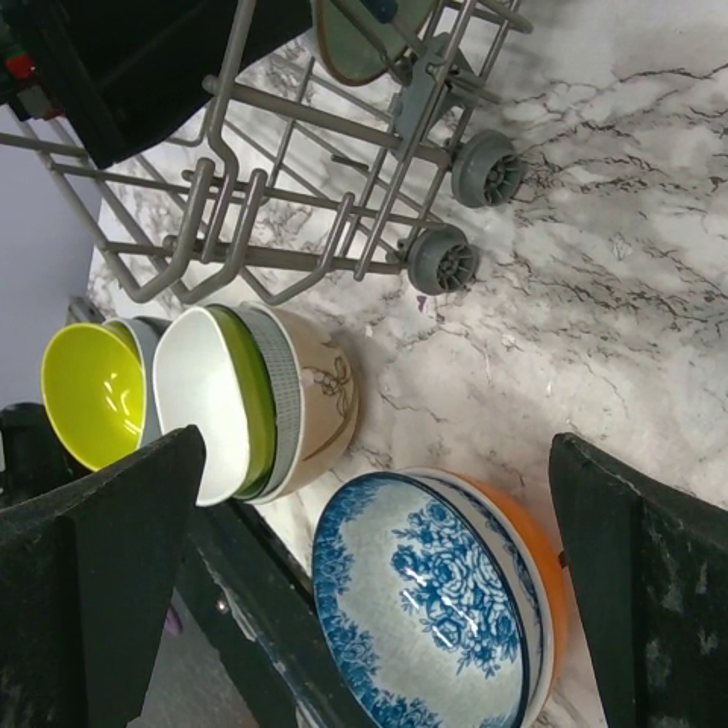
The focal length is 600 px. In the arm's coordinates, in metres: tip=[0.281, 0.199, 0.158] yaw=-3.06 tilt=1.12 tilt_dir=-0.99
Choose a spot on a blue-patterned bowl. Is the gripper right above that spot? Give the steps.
Blue-patterned bowl: at (419, 615)
Spot straight below the gripper: (625, 422)
Gap right in the picture ≈ -0.093 m
Gap up in the picture ≈ -0.095 m
Picture right, in the arm's axes = (cos(yaw), sin(yaw)) = (cos(-3.06), sin(-3.06)) = (-0.997, -0.082)
Picture up, in the arm's axes = (-sin(yaw), cos(yaw)) = (0.082, -0.997)
Move = gap right × picture right + gap up × picture up = -0.093 × (-0.997, -0.082) + (-0.095) × (0.082, -0.997) = (0.085, 0.102) m
Target = tip + move = (0.281, 0.199) + (0.085, 0.102) = (0.366, 0.301) m
Distance to move = √(0.085² + 0.102²) = 0.133 m
Lined up (within 0.02 m)? 0.133 ≥ 0.02, so no
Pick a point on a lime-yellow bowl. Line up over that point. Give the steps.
Lime-yellow bowl: at (93, 387)
Spot straight below the gripper: (625, 422)
Gap right in the picture ≈ -0.384 m
Gap up in the picture ≈ 0.022 m
Picture right, in the arm's axes = (cos(yaw), sin(yaw)) = (cos(-3.06), sin(-3.06)) = (-0.997, -0.082)
Picture up, in the arm's axes = (-sin(yaw), cos(yaw)) = (0.082, -0.997)
Move = gap right × picture right + gap up × picture up = -0.384 × (-0.997, -0.082) + 0.022 × (0.082, -0.997) = (0.385, 0.010) m
Target = tip + move = (0.281, 0.199) + (0.385, 0.010) = (0.666, 0.209) m
Distance to move = √(0.385² + 0.010²) = 0.385 m
Already lined up (within 0.02 m)? 0.385 ≥ 0.02, so no
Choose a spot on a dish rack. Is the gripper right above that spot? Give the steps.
Dish rack: at (385, 219)
Spot straight below the gripper: (625, 422)
Gap right in the picture ≈ -0.065 m
Gap up in the picture ≈ 0.087 m
Picture right, in the arm's axes = (cos(yaw), sin(yaw)) = (cos(-3.06), sin(-3.06)) = (-0.997, -0.082)
Picture up, in the arm's axes = (-sin(yaw), cos(yaw)) = (0.082, -0.997)
Move = gap right × picture right + gap up × picture up = -0.065 × (-0.997, -0.082) + 0.087 × (0.082, -0.997) = (0.072, -0.081) m
Target = tip + move = (0.281, 0.199) + (0.072, -0.081) = (0.353, 0.118) m
Distance to move = √(0.072² + (-0.081)²) = 0.108 m
Lined up (within 0.02 m)? 0.108 ≥ 0.02, so no
